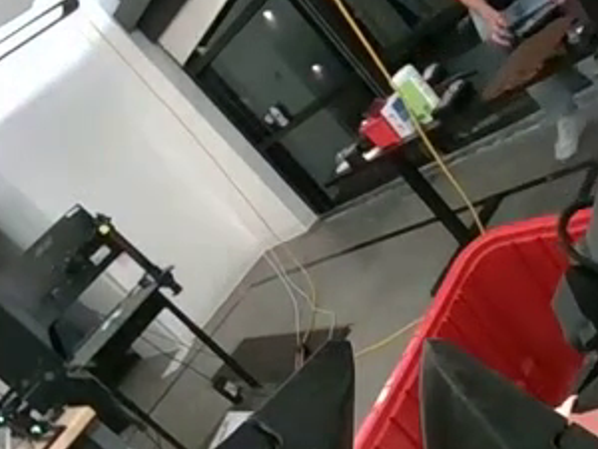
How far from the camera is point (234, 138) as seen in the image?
5343mm

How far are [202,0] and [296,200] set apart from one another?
1721 millimetres

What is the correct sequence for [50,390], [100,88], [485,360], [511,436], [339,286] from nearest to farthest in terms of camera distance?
1. [511,436]
2. [485,360]
3. [50,390]
4. [339,286]
5. [100,88]

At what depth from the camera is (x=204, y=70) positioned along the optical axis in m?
5.33

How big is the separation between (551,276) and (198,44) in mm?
4903

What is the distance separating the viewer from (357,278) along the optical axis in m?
4.01

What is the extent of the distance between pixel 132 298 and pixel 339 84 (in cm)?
239.9

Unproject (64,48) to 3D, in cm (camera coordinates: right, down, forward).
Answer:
(-162.7, -121.8, 462.3)

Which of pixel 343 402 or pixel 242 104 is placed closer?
pixel 343 402

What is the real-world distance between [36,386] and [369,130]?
2.02m

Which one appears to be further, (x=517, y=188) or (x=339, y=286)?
(x=339, y=286)

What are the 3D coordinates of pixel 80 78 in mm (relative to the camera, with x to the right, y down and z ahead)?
(-1529, -1018, 4653)

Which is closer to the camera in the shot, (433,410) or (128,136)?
(433,410)

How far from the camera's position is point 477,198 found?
139.96 inches

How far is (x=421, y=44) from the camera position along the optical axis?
171.82 inches

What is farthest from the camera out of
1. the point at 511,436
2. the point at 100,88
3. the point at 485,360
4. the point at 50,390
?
the point at 100,88

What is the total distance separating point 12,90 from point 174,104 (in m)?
1.18

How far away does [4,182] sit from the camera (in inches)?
164.32

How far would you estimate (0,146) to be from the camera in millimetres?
4204

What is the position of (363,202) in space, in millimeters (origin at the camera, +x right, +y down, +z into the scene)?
(524, -170, 5159)

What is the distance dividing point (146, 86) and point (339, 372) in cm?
512.7

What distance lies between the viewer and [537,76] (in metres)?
2.00

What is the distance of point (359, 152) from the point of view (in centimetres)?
305.9
